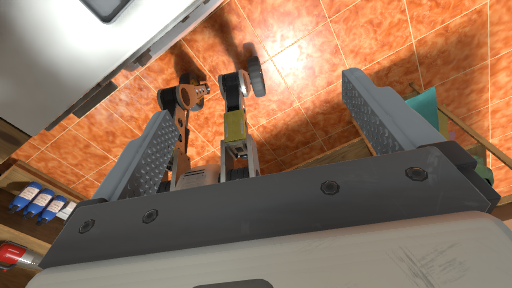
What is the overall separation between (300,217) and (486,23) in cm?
171.3

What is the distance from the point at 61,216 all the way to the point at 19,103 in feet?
6.22

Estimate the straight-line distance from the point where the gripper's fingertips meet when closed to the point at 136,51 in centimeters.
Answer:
39.5

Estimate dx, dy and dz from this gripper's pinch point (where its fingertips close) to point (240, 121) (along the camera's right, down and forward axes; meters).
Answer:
(-0.048, -0.045, 0.583)

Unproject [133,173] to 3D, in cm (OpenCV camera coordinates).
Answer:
(-5.7, 1.4, 10.8)

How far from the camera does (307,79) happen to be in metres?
1.34

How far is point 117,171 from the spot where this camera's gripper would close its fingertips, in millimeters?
85

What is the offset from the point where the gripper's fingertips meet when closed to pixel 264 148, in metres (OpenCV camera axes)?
(0.062, 0.058, 1.510)

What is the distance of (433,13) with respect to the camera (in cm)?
113.3

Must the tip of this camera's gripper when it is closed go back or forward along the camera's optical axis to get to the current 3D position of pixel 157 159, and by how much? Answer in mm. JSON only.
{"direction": "back", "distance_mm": 22}

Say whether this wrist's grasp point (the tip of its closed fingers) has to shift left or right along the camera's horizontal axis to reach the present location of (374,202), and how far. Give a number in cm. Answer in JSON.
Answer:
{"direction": "right", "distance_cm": 2.9}

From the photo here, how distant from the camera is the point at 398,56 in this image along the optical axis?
1.26m

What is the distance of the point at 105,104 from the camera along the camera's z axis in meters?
1.42

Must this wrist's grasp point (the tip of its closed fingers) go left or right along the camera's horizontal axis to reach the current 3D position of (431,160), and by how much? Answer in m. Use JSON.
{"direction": "right", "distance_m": 0.046}

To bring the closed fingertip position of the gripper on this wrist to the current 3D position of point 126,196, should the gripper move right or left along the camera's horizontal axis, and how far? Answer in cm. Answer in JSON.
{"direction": "left", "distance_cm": 5.5}

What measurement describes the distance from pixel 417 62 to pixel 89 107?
153.2 centimetres

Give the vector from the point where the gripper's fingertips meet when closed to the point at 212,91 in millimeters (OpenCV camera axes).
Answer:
(-257, -286, 1227)

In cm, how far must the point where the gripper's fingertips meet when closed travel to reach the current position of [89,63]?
41.9

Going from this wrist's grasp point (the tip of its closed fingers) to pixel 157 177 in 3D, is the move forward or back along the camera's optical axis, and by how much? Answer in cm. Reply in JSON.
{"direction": "back", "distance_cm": 2.6}

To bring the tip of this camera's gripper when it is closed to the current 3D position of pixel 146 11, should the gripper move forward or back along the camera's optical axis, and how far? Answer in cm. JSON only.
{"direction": "forward", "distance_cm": 21.8}
